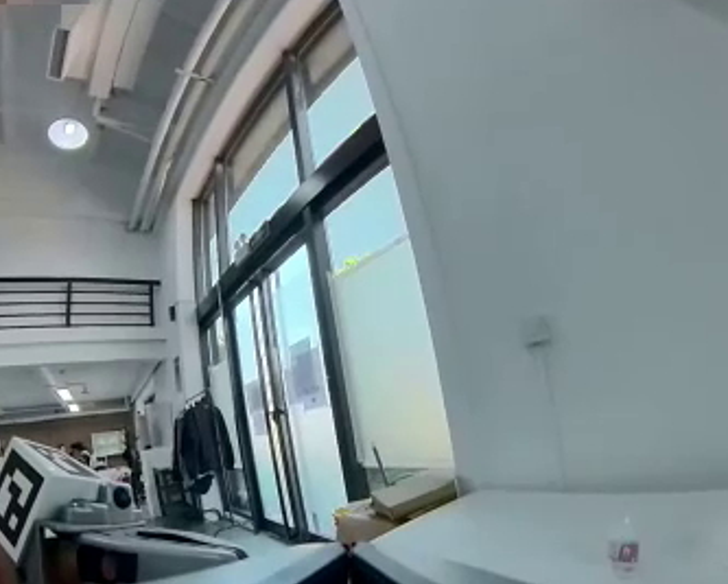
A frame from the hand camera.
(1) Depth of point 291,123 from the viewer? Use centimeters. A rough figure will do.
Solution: Point 291,123 sits about 263 centimeters away.
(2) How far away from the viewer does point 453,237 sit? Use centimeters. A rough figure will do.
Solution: Depth: 118 centimeters.
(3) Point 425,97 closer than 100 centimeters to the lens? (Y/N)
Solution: N
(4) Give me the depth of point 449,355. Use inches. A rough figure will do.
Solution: Roughly 43 inches from the viewpoint.
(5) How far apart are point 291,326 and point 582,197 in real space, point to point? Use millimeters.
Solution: Estimated: 2004 millimeters.
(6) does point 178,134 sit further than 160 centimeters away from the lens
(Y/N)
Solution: Y
